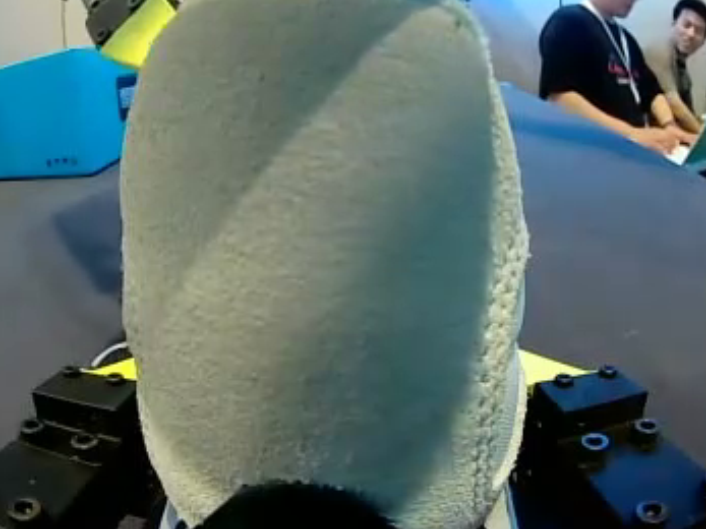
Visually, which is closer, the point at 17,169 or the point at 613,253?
the point at 613,253

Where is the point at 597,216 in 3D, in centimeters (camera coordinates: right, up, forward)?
(17.3, 2.7, 26.9)

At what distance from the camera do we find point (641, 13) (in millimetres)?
1628

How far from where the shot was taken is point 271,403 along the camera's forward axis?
51 millimetres

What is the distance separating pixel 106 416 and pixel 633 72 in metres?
1.540

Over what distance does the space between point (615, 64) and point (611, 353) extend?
1288 mm

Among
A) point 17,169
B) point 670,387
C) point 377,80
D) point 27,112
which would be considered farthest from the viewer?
point 17,169

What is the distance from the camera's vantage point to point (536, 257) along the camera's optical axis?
0.228 metres

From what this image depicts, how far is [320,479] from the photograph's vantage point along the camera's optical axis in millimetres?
52

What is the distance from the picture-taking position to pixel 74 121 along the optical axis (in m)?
0.370

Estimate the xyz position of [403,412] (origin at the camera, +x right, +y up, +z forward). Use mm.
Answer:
(6, -19, 52)

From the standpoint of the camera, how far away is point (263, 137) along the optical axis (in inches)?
1.82

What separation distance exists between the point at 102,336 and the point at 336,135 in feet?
0.589

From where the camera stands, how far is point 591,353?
15.6 cm

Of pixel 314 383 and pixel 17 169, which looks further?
pixel 17 169

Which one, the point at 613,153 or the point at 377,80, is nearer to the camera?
the point at 377,80

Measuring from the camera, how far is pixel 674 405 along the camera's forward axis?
12.2 centimetres

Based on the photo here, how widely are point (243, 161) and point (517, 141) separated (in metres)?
0.474

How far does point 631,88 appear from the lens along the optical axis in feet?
3.541

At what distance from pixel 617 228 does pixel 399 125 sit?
266 mm

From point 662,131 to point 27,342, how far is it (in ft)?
4.803

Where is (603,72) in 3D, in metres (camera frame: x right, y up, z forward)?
(0.764, 0.539, 1.039)

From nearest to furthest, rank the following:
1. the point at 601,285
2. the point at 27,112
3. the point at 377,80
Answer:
the point at 377,80, the point at 601,285, the point at 27,112
